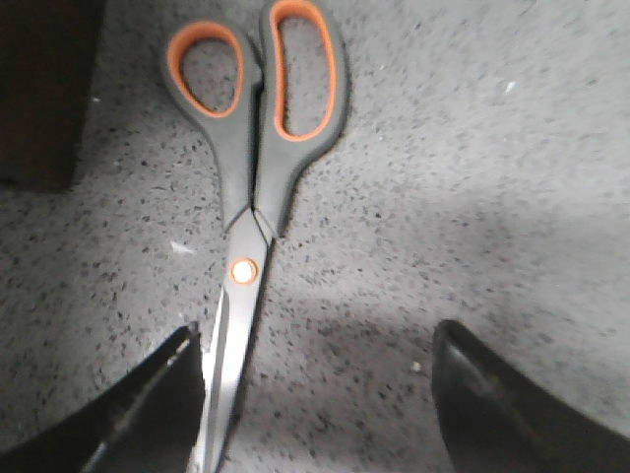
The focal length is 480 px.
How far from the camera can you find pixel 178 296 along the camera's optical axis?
0.19 m

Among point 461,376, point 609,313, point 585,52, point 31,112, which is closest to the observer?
point 461,376

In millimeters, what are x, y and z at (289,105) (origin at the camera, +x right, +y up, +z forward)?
(-12, 51, 206)

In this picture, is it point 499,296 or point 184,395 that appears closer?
point 184,395

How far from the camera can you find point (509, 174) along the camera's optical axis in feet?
0.66

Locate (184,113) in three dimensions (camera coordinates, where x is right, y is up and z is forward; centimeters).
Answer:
(-5.5, 4.6, 19.8)

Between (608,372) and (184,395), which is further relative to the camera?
(608,372)

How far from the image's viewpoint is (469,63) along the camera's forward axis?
0.21 metres

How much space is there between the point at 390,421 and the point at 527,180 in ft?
0.36

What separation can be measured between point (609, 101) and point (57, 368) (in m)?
0.25

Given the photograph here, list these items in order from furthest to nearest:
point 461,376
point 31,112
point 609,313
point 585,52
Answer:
point 585,52
point 609,313
point 31,112
point 461,376

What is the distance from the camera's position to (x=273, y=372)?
0.18 metres

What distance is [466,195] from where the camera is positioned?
19.9 cm

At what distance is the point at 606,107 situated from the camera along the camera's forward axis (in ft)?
0.68

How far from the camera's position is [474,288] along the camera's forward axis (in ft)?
0.63

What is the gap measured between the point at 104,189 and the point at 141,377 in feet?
0.43

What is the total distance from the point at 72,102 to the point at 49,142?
0.02 metres

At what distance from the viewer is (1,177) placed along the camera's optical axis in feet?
0.52

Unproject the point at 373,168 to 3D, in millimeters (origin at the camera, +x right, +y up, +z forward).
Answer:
(23, 24, 201)

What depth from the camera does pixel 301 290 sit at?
19.1cm

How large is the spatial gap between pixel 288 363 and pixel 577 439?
128 millimetres

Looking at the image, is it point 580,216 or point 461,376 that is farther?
point 580,216

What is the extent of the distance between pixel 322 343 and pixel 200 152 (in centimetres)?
9.3
